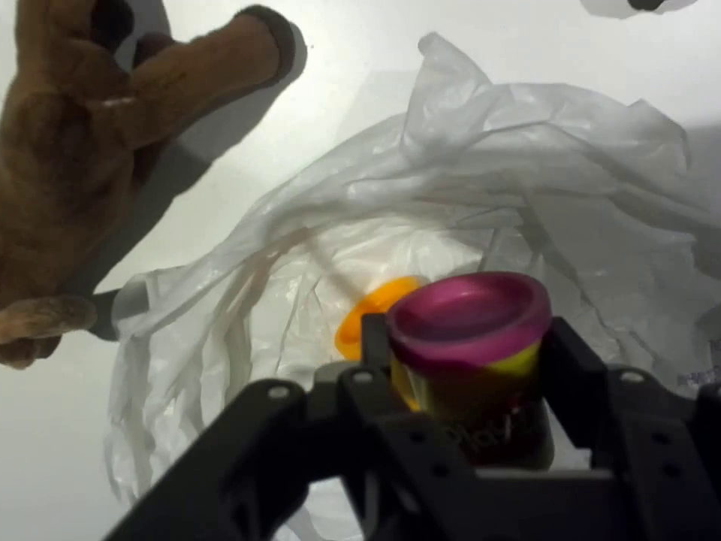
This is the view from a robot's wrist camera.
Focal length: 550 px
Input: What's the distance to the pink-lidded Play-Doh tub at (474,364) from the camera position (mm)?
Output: Depth: 139 mm.
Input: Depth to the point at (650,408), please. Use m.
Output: Maybe 0.112 m.
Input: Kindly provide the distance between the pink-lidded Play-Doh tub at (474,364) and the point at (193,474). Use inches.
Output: About 2.9 in.
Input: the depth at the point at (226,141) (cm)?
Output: 27.8 cm from the camera.
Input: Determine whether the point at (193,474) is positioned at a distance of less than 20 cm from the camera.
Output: yes
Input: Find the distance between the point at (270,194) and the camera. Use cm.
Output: 25.2 cm, roughly.
